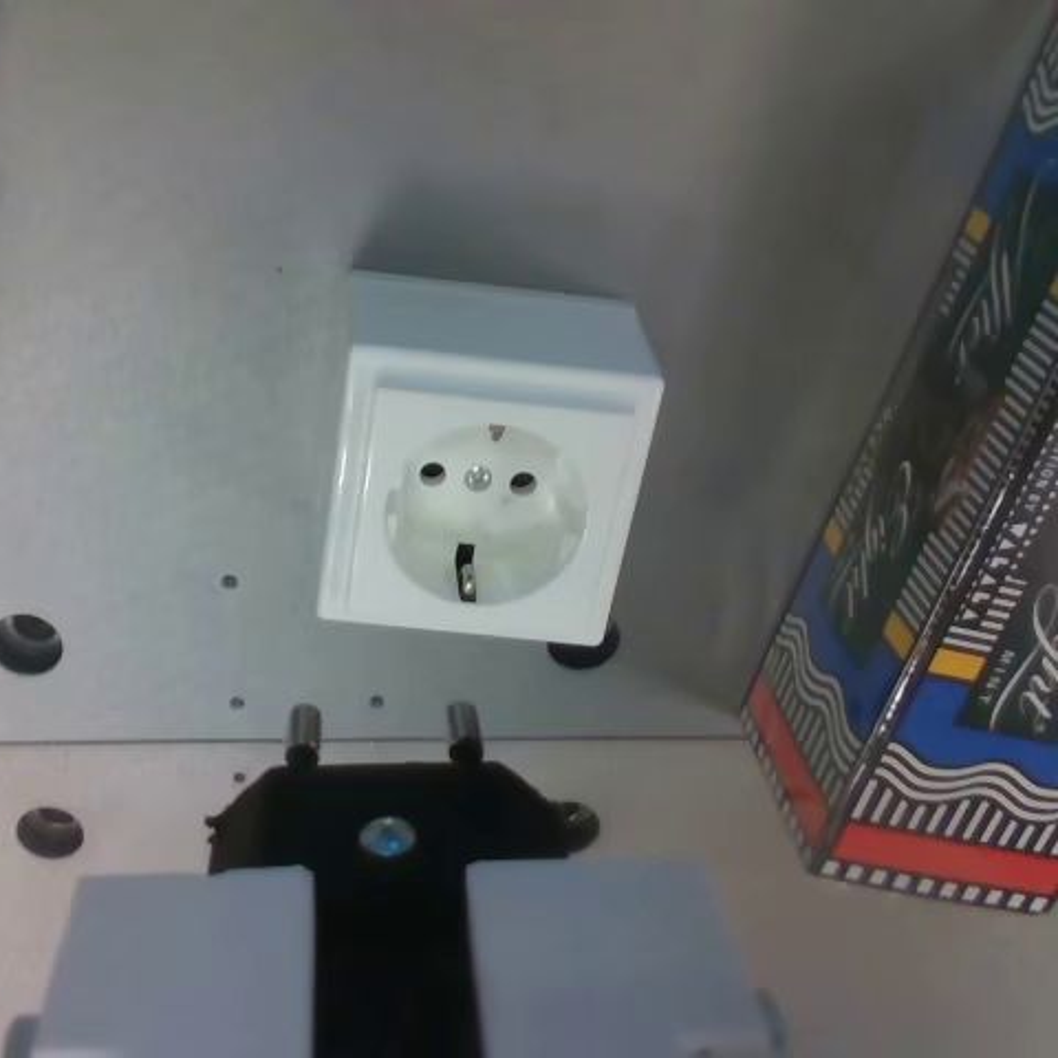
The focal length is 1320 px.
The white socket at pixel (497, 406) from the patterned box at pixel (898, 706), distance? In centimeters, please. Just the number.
10.5
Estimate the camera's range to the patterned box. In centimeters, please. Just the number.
27.2
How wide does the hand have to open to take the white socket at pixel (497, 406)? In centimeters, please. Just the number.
6.0
